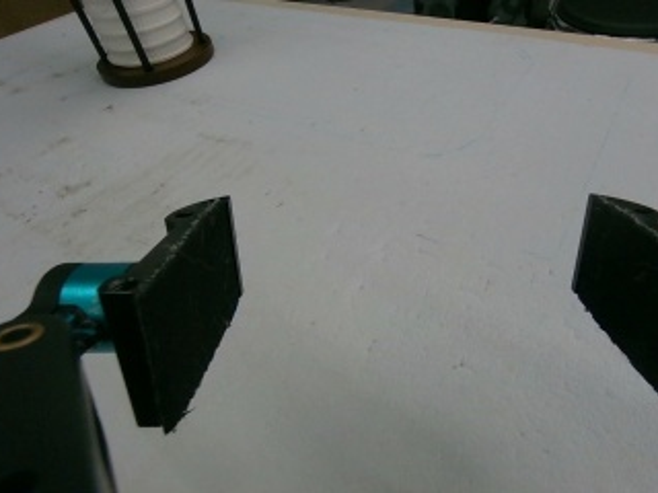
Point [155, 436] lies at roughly 174 millimeters from the camera.
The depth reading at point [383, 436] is 157 millimeters.
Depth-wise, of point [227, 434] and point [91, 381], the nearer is point [227, 434].
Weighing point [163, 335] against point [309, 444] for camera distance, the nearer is point [163, 335].
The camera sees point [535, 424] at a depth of 150 millimeters.
